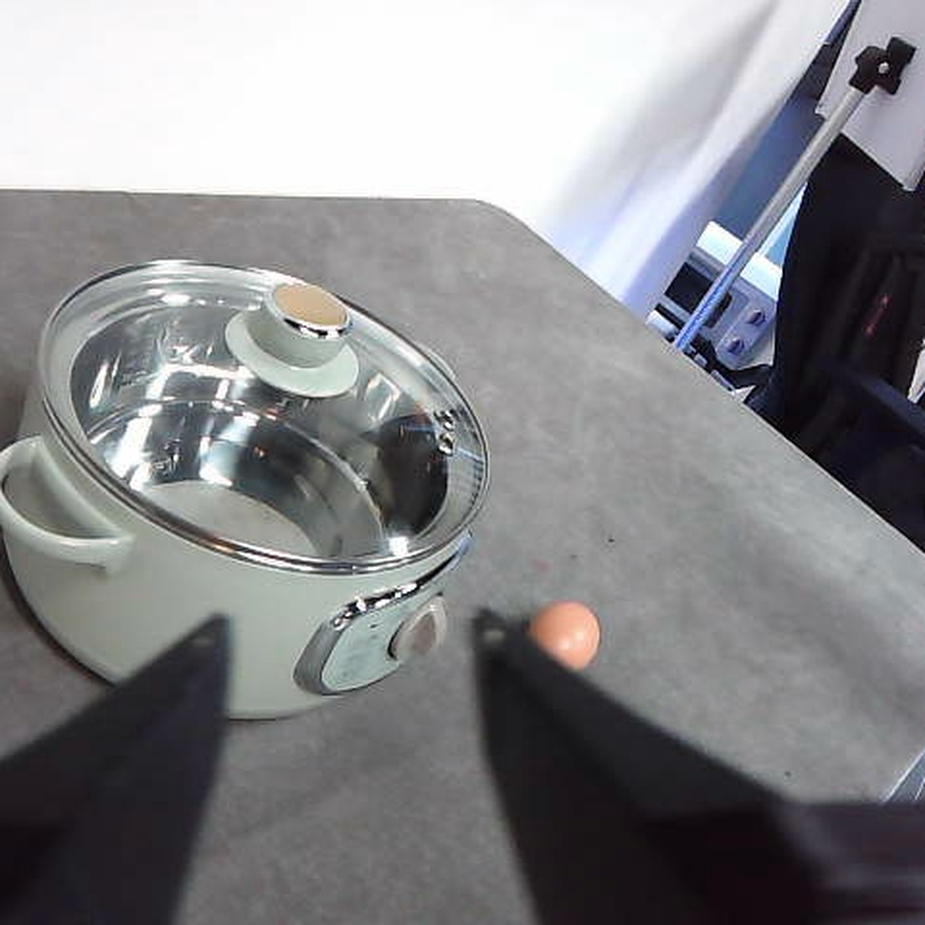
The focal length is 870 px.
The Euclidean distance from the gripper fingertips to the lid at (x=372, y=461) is 40.7 centimeters.
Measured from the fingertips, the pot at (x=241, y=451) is 44.0 centimeters away.
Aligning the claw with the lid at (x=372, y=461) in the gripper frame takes 1.3 centimeters right and 11.5 centimeters down.
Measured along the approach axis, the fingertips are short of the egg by 35.8 centimeters.
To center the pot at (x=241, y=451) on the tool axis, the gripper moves 7.1 centimeters left and 11.9 centimeters down.
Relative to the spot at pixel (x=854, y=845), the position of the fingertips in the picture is higher.
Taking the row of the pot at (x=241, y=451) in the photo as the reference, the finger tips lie below it.
